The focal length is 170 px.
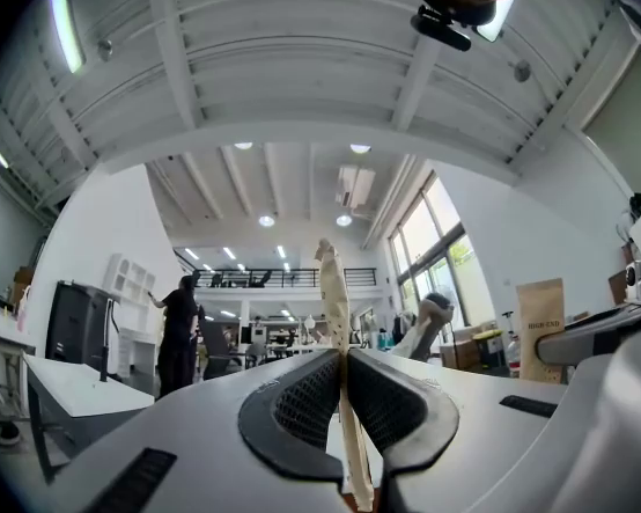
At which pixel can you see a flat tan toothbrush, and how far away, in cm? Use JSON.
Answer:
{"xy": [330, 298], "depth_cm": 10.3}

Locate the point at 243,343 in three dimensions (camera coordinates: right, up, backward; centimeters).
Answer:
(-196.7, -215.2, -396.4)

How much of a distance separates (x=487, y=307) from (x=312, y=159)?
553.9cm

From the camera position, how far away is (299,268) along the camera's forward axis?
21.861 ft

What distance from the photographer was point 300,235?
6.873 meters

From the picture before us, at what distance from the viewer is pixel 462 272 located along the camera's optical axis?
288.2 centimetres

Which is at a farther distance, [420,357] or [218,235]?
[218,235]

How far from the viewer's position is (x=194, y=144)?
50.04 inches

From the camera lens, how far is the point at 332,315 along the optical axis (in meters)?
0.101

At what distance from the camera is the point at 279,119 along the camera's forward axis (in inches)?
47.53

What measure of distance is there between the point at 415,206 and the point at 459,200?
208.7cm

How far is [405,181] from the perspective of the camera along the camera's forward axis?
167.72 inches

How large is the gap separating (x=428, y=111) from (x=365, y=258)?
5.815m

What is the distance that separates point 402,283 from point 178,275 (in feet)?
21.284

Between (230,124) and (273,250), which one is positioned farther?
(273,250)

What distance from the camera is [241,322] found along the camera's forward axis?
18.301ft

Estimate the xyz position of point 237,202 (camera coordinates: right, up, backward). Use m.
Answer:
(-3.182, 2.088, -6.338)

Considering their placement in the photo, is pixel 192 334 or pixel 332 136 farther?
pixel 192 334
